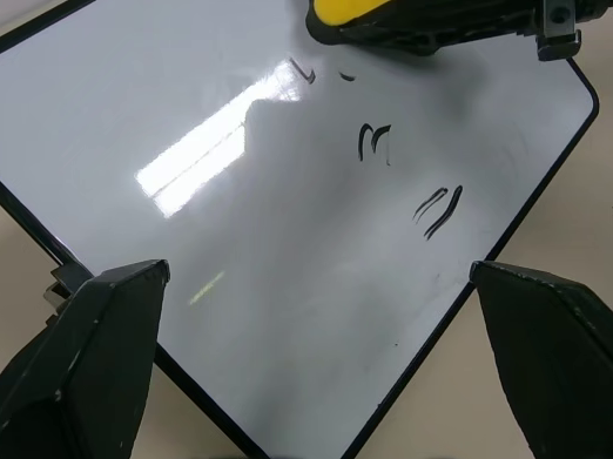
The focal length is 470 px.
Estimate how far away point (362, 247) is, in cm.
18.5
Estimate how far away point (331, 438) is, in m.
0.163
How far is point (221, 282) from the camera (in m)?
0.159
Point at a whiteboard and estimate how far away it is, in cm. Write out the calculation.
Position in the image: (175, 123)
Edge pixels: (70, 15), (465, 295)
Apparent span = √((465 − 70)² + (295 − 15)²) = 484 px
Real span ≈ 18.4 cm
Distance = focal length × real span ÷ apparent span = 470 × 18.4 ÷ 484 = 17.9 cm
